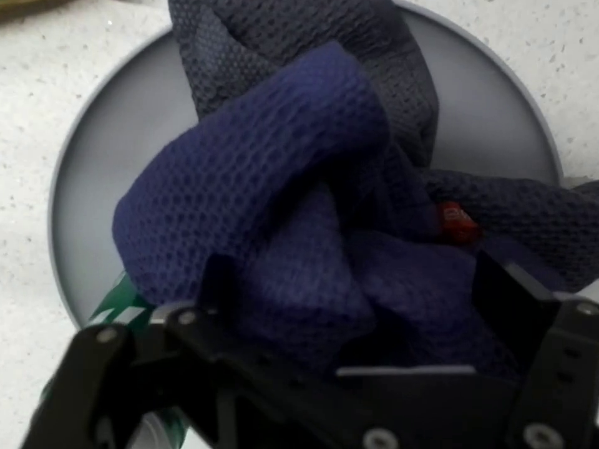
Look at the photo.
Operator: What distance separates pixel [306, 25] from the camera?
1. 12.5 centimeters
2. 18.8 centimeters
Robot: 2. 18.8 centimeters
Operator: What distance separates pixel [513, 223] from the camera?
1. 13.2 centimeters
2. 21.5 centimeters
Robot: 2. 21.5 centimeters
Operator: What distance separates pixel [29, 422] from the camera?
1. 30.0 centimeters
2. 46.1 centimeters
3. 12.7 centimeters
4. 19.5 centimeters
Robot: 1. 30.0 centimeters
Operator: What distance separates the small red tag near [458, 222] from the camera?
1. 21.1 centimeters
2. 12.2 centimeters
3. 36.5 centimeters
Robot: 1. 21.1 centimeters
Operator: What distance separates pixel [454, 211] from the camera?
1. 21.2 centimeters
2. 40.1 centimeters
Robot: 1. 21.2 centimeters
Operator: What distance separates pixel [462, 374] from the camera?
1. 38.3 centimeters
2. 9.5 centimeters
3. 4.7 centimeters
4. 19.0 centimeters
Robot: 2. 9.5 centimeters
